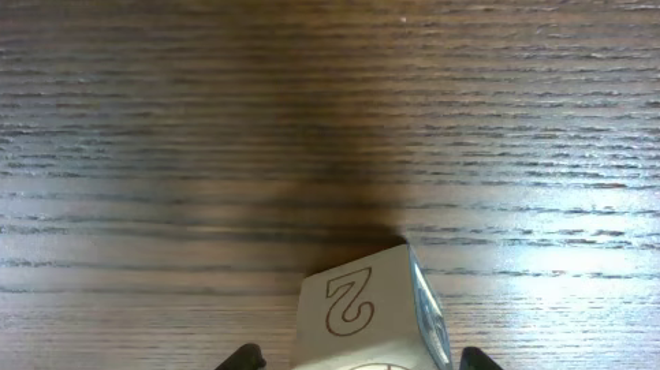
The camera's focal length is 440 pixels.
**Question:** What is the depth value of the baseball block @ (369, 351)? Round it.
**Answer:** 3 inches

**Question:** What's the range from the camera to point (62, 14)?
Options: 4 inches | 7 inches
**Answer:** 4 inches

**Question:** distance from point (645, 283) to the baseball block @ (369, 351)?
Options: 3 inches | 5 inches
**Answer:** 3 inches

**Question:** Tell me if point (187, 3) is nearer to the camera than 9 inches.
Options: No | Yes
**Answer:** Yes

**Question:** Could you check if point (469, 100) is closer to the camera than 2 inches?
Options: Yes | No
**Answer:** No

**Question:** how far away is point (521, 305) from point (283, 29)
Options: 4 inches | 6 inches
**Answer:** 4 inches

**Question:** How far is point (279, 230) located from point (187, 3)?
Options: 2 inches | 6 inches | 4 inches | 3 inches
**Answer:** 2 inches

